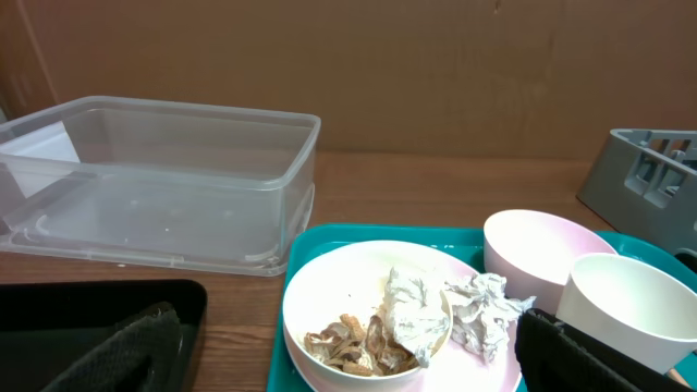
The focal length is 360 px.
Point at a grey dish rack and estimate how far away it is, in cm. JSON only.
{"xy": [639, 186], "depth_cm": 42.7}
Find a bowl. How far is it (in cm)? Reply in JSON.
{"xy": [536, 243], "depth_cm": 38.3}
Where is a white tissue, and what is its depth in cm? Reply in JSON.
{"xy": [485, 311], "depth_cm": 26.6}
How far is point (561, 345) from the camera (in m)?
0.08
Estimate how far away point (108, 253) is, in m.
0.35
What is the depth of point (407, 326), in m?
0.22
